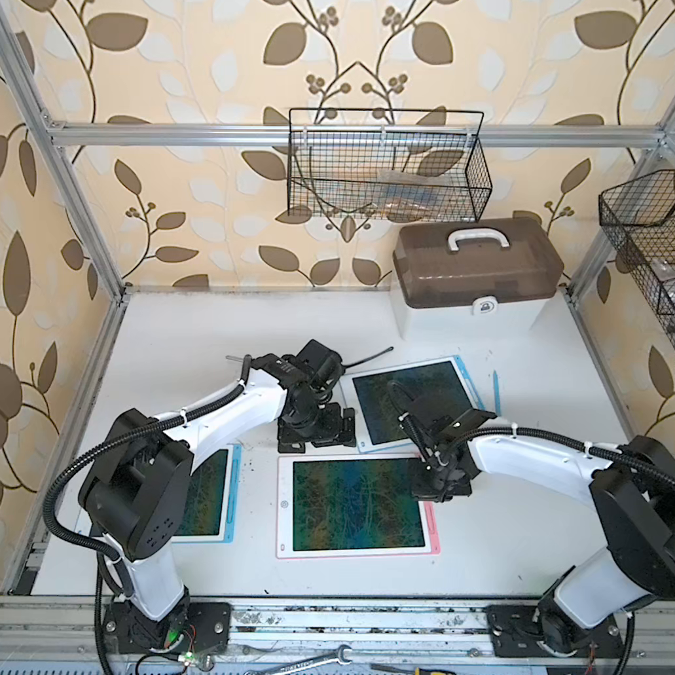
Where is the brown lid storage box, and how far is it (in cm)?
(451, 286), 109.4 cm
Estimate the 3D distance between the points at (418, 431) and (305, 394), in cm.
20.4
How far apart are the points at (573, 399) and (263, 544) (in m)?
0.706
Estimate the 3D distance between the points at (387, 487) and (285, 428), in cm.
24.0
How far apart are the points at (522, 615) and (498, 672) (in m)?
0.093
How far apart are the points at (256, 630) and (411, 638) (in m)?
0.246
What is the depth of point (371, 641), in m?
0.751
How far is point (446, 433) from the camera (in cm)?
66.9
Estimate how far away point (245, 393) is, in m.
0.590
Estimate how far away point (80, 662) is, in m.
0.735
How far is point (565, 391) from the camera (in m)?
1.042
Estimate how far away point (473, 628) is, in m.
0.770
